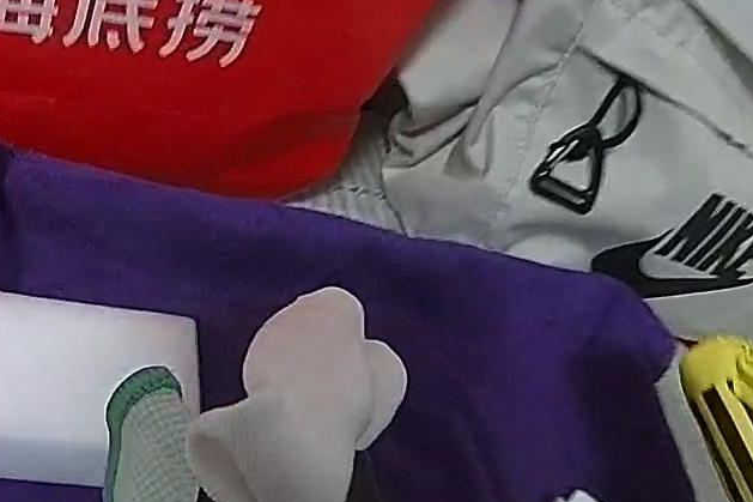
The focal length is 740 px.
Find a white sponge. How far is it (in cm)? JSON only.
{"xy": [46, 383], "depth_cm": 20.1}
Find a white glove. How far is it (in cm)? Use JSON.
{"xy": [303, 413], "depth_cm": 10.3}
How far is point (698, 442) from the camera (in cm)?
35.7
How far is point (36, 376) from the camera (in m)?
0.201
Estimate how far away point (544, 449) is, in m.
0.302
